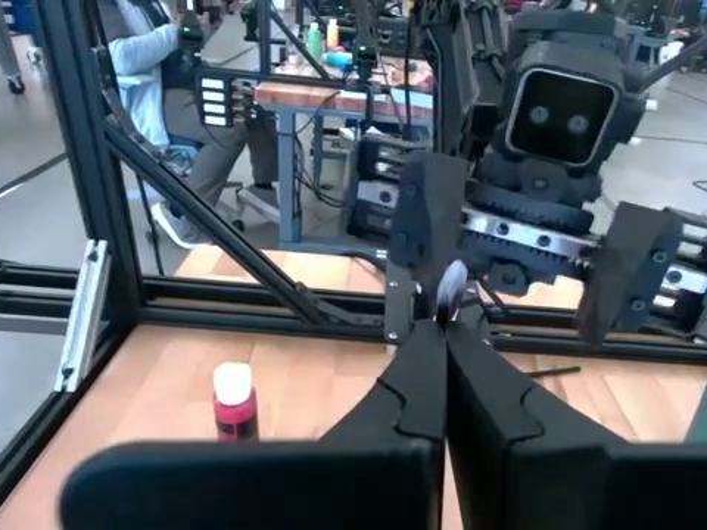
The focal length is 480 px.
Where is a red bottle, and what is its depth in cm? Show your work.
Location: (233, 382)
Opposite edges: (213, 402), (254, 400)
Apparent size = √((254 − 213)² + (402 − 400)²) = 41 px
Physical size ≈ 3.1 cm
Depth = focal length × physical size / apparent size = 480 × 3.1 / 41 = 36.3 cm
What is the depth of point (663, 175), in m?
3.841
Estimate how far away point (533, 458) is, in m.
0.055
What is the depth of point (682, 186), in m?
3.676
